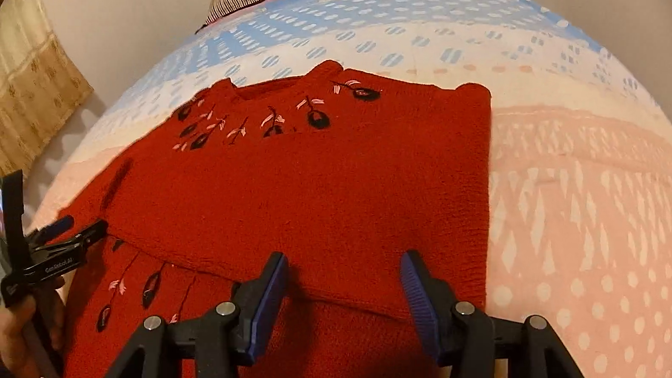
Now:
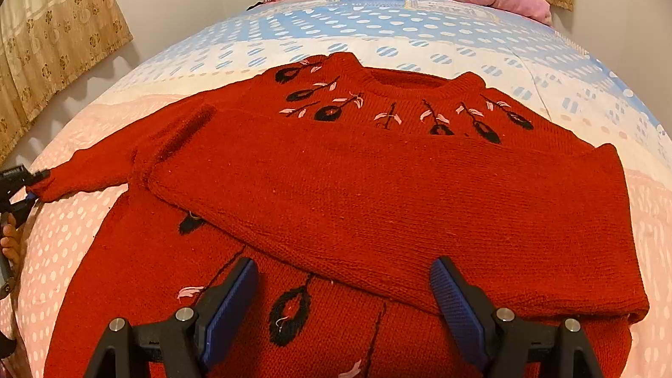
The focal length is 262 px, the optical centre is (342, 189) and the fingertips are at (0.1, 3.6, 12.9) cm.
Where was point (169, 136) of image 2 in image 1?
[108, 187]
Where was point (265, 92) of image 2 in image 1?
[169, 132]
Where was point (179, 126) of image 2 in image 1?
[113, 177]
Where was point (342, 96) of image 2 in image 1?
[213, 122]
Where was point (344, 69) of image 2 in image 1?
[219, 96]
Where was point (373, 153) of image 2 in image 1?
[210, 169]
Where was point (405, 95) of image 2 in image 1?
[259, 106]
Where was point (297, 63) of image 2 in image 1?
[190, 101]
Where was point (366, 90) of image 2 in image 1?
[231, 110]
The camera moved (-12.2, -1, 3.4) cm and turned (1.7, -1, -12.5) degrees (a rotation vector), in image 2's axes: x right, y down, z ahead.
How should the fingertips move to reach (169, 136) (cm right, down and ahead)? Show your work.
In image 1: (108, 187)
Lens distortion: too large to triangulate
Depth by eye ≈ 19.9 cm
Right of the camera ≈ -16.0 cm
Down from the camera ≈ -4.8 cm
From the fingertips = (right, down, depth) - fingertips = (-16.0, -4.8, 19.9) - (0.1, 3.6, 12.9) = (-16.1, -8.4, 7.0) cm
Is that point where the fingertips would close? no
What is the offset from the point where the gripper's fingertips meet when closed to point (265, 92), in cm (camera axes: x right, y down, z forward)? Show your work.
In image 1: (169, 132)
Lens distortion: too large to triangulate
Depth by eye ≈ 25.8 cm
Right of the camera ≈ -8.3 cm
Down from the camera ≈ -10.4 cm
From the fingertips = (right, down, depth) - fingertips = (-8.3, -10.4, 25.8) - (0.1, 3.6, 12.9) = (-8.4, -14.0, 12.9) cm
Is that point where the fingertips would close? no
